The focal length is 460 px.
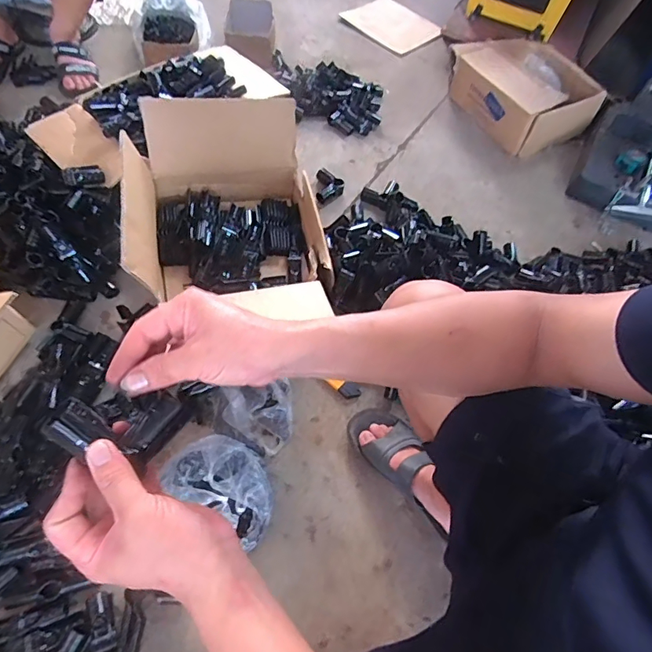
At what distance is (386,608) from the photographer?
0.73 m

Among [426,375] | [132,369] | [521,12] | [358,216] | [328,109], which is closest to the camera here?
[132,369]

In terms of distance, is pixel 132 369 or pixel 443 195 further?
pixel 443 195

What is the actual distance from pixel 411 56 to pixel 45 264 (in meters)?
1.31

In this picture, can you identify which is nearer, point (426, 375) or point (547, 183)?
point (426, 375)

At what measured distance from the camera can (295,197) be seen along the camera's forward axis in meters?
1.02

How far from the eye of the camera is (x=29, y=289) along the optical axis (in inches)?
35.40

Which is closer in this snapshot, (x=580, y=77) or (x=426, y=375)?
(x=426, y=375)

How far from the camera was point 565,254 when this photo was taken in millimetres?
1131

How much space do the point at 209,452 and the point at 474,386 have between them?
504 mm

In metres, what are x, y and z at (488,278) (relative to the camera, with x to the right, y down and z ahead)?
(0.347, -0.102, 0.977)

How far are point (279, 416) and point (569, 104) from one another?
1159 mm

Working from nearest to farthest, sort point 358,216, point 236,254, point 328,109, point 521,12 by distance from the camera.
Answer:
point 236,254 → point 358,216 → point 328,109 → point 521,12

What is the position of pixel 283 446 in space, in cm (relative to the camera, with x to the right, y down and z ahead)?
(-7.7, 22.0, 83.4)

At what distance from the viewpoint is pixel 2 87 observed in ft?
4.10

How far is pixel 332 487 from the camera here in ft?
2.69

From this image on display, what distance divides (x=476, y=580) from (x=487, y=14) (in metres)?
1.70

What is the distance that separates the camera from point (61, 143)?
40.86 inches

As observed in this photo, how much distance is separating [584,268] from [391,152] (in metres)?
0.58

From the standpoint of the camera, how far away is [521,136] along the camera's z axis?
1.30 meters

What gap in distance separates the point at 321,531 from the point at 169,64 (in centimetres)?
111.6

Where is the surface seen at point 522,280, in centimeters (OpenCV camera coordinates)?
(44.6, -10.2, 103.7)

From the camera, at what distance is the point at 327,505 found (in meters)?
0.80
